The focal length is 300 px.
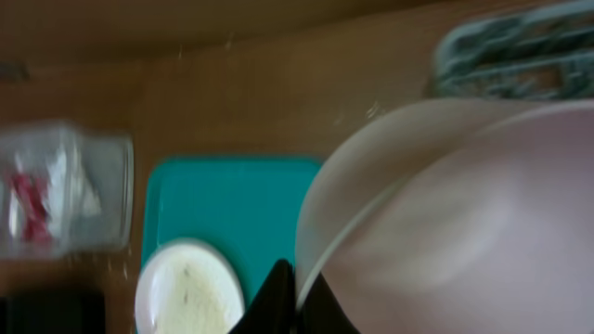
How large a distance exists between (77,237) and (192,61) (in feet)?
1.23

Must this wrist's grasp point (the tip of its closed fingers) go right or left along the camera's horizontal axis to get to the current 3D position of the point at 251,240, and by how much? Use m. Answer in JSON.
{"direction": "left", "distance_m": 0.060}

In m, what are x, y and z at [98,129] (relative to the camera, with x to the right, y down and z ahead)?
(-0.361, -0.067, 0.551)

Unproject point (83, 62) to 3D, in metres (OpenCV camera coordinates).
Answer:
(-0.412, -0.201, 0.581)

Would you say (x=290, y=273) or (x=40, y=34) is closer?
(x=290, y=273)

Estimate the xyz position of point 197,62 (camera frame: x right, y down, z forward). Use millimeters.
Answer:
(-158, -168, 488)

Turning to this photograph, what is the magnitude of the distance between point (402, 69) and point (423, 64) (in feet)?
0.08

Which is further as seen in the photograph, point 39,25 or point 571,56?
point 39,25

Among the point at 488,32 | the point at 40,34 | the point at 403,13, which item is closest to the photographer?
the point at 488,32

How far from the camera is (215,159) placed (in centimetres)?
44.4

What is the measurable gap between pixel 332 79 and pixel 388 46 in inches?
3.16

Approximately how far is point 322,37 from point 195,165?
26.4 cm

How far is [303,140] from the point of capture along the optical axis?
1.343ft

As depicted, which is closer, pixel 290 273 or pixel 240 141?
pixel 290 273

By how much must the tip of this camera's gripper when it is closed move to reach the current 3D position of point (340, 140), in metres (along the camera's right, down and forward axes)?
(0.060, -0.068, 0.298)

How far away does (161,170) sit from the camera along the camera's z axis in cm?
47.6

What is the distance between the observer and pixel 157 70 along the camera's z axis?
1.696ft

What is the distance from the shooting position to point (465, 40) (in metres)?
0.27

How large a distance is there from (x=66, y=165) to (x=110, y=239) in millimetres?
158

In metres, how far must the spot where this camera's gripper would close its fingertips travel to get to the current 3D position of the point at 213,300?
0.38

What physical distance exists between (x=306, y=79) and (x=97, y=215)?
0.43 m

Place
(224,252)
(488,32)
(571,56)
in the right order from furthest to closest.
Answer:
(224,252) → (571,56) → (488,32)

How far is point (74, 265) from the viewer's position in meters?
0.54

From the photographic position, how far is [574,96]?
0.30m

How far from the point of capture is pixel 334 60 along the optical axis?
40.6cm

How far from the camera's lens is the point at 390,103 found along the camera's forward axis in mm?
374

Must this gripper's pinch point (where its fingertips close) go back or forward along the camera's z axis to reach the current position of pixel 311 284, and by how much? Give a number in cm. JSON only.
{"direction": "back", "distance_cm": 2.0}
